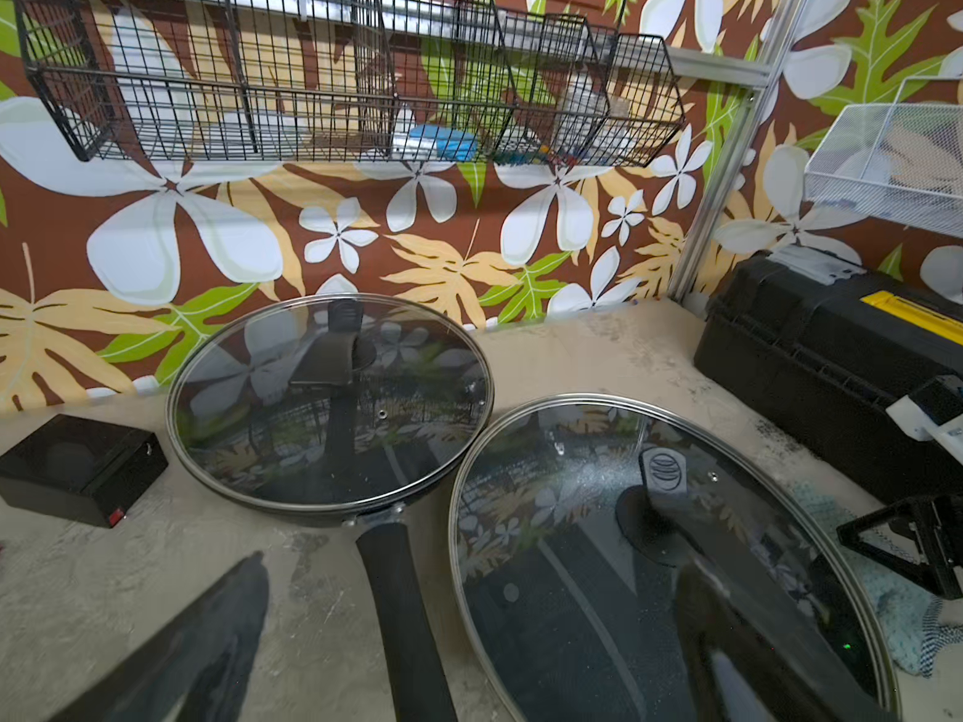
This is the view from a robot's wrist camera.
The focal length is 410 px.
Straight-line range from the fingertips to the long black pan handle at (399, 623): 18.0 cm.
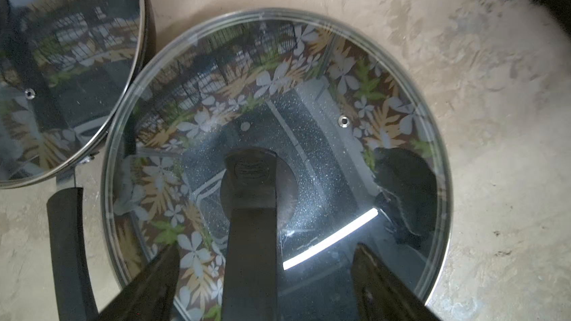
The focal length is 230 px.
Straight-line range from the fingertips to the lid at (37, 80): 30.4 cm.
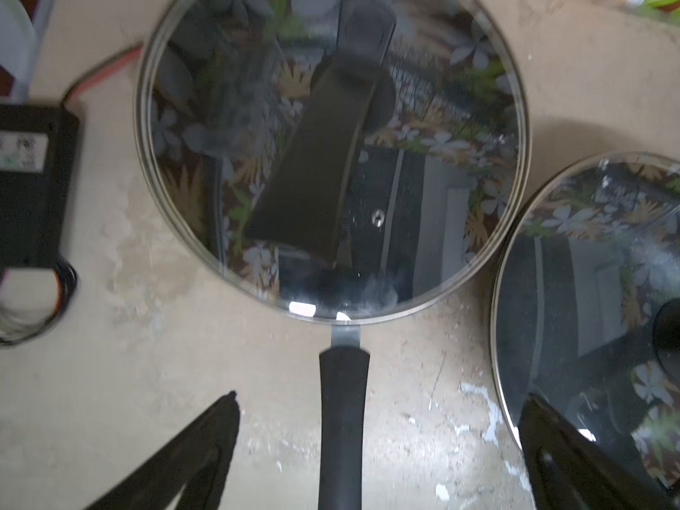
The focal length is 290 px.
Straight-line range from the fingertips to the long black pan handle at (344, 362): 11.9 cm.
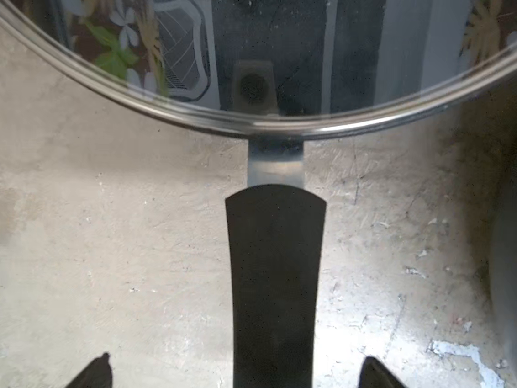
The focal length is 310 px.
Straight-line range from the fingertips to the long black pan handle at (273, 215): 5.0 cm.
